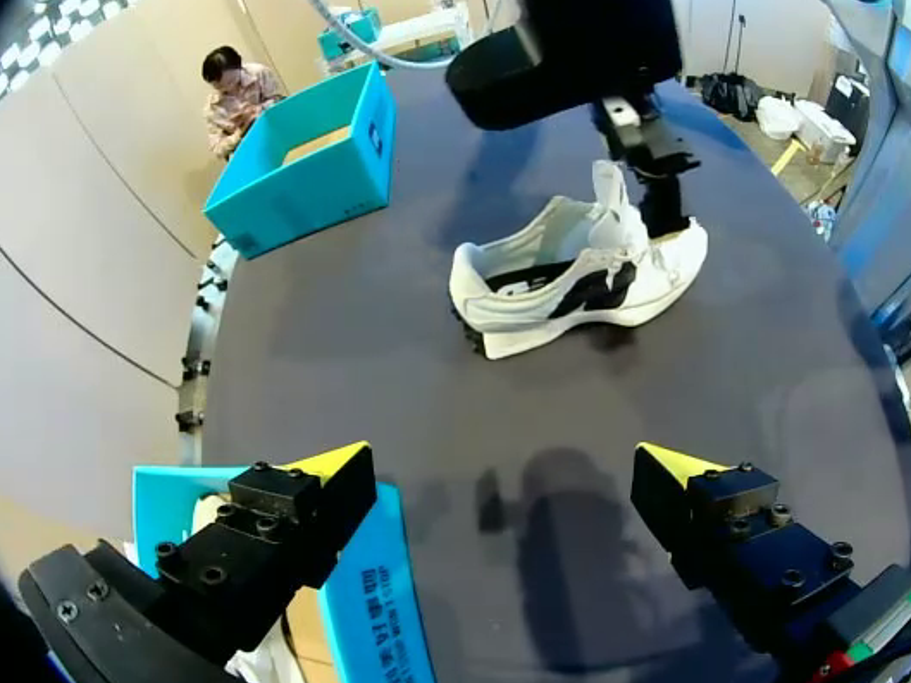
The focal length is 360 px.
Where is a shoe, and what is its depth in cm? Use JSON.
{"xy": [584, 264], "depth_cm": 30.6}
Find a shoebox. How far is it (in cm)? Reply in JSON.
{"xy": [309, 169], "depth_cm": 43.6}
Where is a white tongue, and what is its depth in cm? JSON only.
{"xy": [619, 229], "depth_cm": 30.0}
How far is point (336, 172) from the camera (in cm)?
45.8
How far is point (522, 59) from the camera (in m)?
0.13
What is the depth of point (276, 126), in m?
0.66
